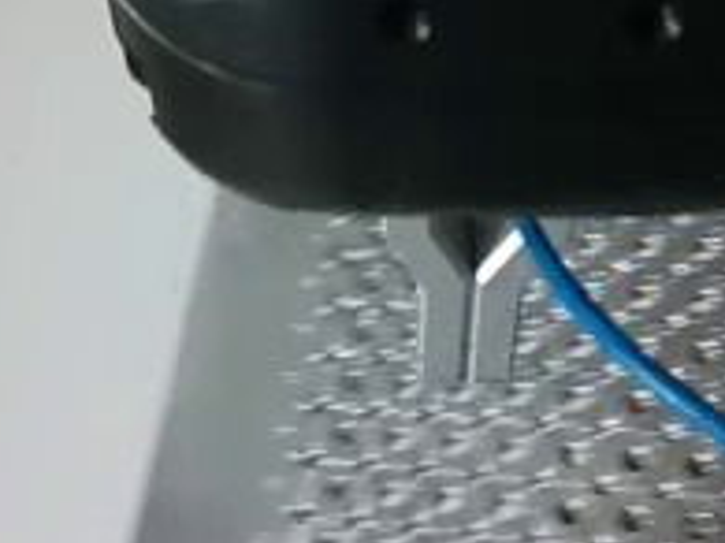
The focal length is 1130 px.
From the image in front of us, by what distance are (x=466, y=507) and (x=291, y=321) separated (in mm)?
99

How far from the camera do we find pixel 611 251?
40.3 centimetres

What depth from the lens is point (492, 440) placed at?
38.2 centimetres

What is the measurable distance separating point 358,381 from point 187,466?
0.226ft

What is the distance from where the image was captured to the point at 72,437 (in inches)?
16.75

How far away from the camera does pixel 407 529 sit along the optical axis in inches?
14.77

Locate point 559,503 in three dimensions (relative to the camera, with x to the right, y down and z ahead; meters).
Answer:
(0.064, 0.076, 0.366)

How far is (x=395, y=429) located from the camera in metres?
0.393

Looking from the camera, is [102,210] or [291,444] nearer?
[291,444]

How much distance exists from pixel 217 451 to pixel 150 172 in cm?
13.6

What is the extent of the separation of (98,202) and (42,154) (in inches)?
1.62

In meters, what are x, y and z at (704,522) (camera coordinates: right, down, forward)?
(0.108, 0.079, 0.354)

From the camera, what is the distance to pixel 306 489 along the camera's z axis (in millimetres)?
391

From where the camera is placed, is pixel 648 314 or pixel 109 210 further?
pixel 109 210

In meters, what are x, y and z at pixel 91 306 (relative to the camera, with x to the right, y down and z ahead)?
(-0.108, 0.014, 0.453)

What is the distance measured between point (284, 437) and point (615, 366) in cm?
11.9

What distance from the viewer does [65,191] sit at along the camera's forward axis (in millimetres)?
486

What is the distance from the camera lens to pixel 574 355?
0.388m

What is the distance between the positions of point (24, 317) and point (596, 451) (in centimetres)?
23.4

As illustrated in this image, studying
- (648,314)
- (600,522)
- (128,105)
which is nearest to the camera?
(600,522)

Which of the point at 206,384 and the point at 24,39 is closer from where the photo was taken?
the point at 206,384

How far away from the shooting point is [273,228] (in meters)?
0.444

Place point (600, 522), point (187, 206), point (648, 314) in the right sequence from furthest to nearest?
point (187, 206) → point (648, 314) → point (600, 522)
